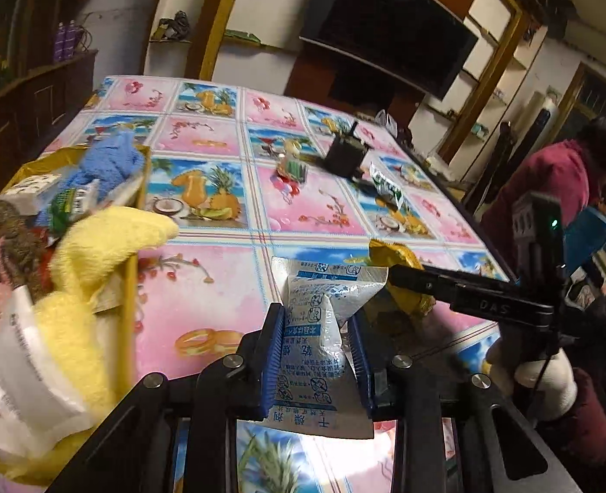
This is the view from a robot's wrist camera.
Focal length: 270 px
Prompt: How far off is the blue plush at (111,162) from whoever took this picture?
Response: It's about 195 mm away.

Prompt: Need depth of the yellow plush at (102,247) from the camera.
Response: Around 122 mm.

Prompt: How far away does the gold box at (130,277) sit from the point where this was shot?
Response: Roughly 134 mm from the viewpoint.

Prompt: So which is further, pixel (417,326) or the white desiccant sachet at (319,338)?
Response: Pixel (417,326) is the more distant one.

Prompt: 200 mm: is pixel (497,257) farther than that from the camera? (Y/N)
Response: Y

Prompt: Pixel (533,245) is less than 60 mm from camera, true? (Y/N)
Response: N

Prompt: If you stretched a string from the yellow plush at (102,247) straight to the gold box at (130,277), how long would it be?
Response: approx 25 mm

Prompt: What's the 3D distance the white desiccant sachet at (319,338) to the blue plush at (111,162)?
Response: roughly 239 mm

